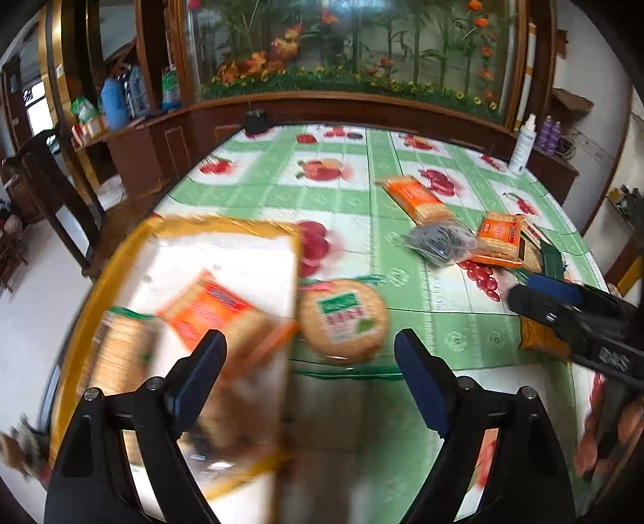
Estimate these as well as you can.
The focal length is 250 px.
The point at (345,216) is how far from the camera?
30.7 centimeters.

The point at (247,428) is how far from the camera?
12.5 centimeters.

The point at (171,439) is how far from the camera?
4.7 centimeters.

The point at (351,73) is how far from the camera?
95.1 centimeters.

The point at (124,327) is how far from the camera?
16.0 centimeters.

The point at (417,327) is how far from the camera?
20.3 centimeters.

